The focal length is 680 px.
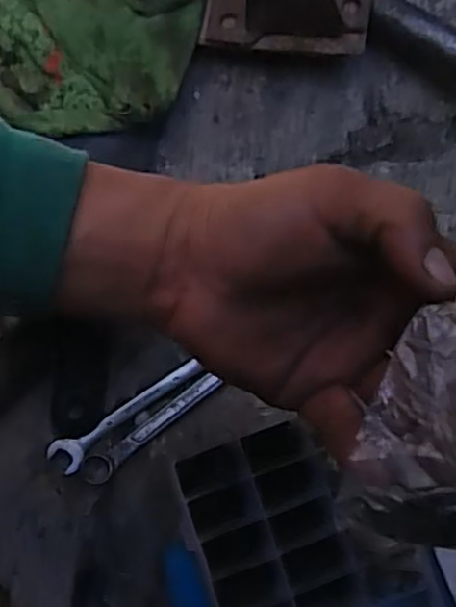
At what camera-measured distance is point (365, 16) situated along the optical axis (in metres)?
0.621

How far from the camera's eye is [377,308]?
285 mm

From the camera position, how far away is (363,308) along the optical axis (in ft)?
0.938

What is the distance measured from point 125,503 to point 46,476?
0.064 meters

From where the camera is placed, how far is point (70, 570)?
0.478m

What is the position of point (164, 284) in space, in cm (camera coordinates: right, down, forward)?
(-2.6, -0.7, 27.9)

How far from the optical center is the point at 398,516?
9.18 inches

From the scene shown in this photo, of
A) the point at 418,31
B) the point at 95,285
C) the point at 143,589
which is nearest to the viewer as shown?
the point at 95,285

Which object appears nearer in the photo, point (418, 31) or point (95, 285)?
point (95, 285)

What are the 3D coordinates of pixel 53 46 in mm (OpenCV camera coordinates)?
(-155, -221, 614)

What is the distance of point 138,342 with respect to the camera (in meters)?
0.543

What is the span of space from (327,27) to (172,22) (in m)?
0.127

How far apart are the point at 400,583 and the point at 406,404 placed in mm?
218

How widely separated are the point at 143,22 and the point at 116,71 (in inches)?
1.82

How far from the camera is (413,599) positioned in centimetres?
40.7

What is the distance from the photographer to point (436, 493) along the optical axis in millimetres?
224

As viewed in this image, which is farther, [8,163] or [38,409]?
[38,409]

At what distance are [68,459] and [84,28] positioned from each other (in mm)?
376

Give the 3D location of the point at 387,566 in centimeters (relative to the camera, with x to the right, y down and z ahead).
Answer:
(9.4, 15.8, 40.8)

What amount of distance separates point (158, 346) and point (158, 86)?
217 mm

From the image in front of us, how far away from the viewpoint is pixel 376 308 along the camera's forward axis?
285 millimetres

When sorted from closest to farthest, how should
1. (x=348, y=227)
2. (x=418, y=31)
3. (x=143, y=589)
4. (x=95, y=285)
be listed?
(x=348, y=227)
(x=95, y=285)
(x=143, y=589)
(x=418, y=31)
